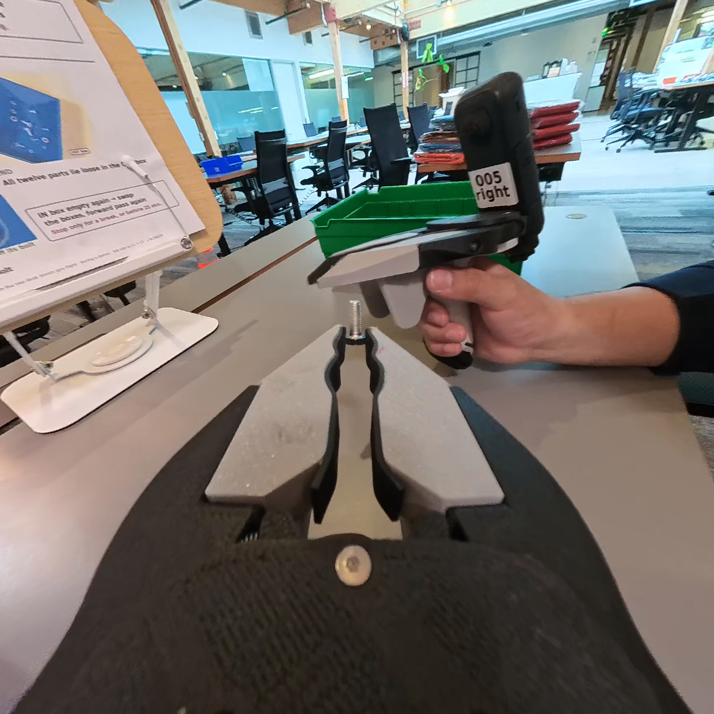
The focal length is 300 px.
How far off is point 709,187 from whoever took this picture (m)? Leave out the unit. Answer: 2.912
How far off is point 50,537 from whoever took this picture (m)? Leave out the unit. Answer: 0.219
How far off is point 247,163 from whoever took this picture (m)? Leave out the unit. Answer: 2.966
